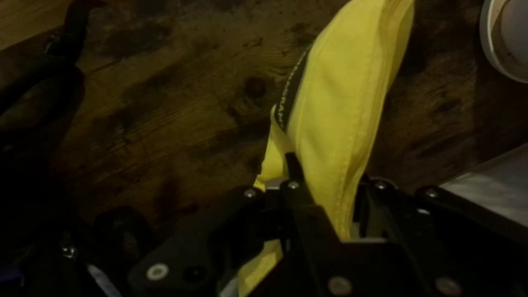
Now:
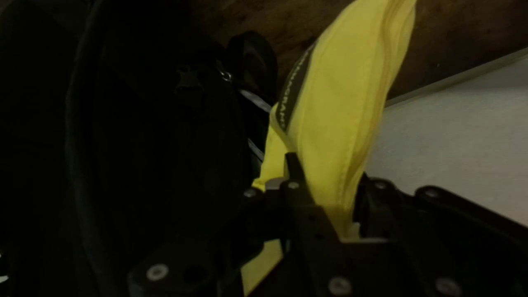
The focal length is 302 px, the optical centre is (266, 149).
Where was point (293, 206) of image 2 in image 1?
on the gripper
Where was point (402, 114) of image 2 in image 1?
hidden
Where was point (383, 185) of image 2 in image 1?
on the gripper
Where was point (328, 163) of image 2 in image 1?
moved
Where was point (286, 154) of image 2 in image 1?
moved
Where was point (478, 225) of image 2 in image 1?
on the gripper
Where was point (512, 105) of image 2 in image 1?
hidden
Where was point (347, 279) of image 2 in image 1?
on the gripper
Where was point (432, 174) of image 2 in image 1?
out of view
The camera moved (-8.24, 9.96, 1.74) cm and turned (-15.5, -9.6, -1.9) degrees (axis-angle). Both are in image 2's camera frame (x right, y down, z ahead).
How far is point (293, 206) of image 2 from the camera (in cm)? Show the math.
Same point in image 1: it moves with the camera, so can't triangulate
Estimated depth ~ 10.5 cm
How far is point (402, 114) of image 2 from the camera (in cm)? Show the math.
Same point in image 1: hidden, so can't triangulate
Estimated depth ~ 40.7 cm
